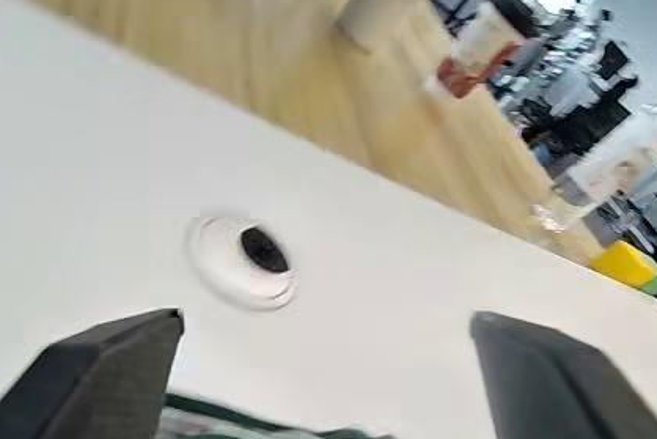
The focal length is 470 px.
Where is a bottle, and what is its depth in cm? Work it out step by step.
Location: (634, 148)
Edge pixels: (604, 140), (639, 182)
Size in the image = sqrt((639 - 604)**2 + (182 - 140)**2) = 55 px
Real size ~ 6.6 cm
Distance from the camera = focal length * real size / size in the image = 470 * 6.6 / 55 = 56.4 cm
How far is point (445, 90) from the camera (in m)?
0.664
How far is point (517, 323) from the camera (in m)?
0.091
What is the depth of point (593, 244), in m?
0.686
